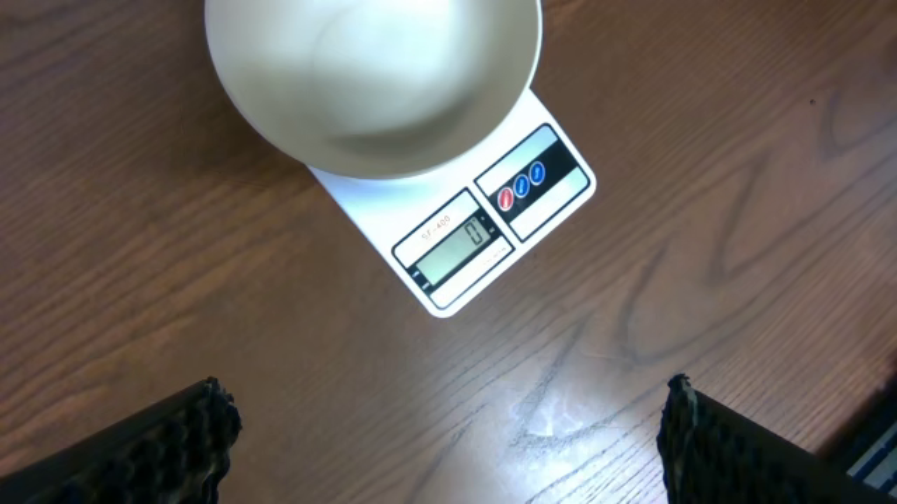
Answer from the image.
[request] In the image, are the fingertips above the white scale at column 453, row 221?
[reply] no
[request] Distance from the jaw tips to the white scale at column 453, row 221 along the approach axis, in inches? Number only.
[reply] 8.5
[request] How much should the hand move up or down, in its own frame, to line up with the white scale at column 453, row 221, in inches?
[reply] 1.8 down
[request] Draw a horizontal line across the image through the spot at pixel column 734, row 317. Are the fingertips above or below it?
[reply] below
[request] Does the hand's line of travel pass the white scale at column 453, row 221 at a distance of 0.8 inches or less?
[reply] no
